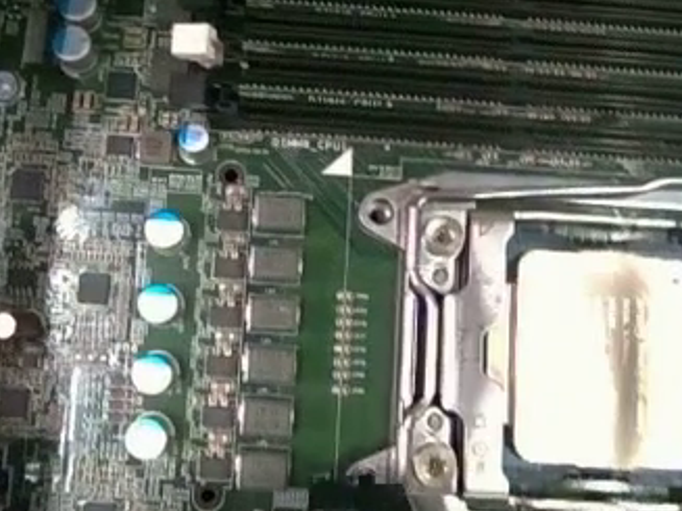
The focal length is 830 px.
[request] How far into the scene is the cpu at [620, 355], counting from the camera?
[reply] roughly 0.173 metres
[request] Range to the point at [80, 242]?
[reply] roughly 0.173 metres
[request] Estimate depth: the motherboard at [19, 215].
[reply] roughly 0.173 metres
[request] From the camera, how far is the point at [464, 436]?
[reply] roughly 0.171 metres
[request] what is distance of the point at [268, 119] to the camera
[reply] roughly 0.177 metres
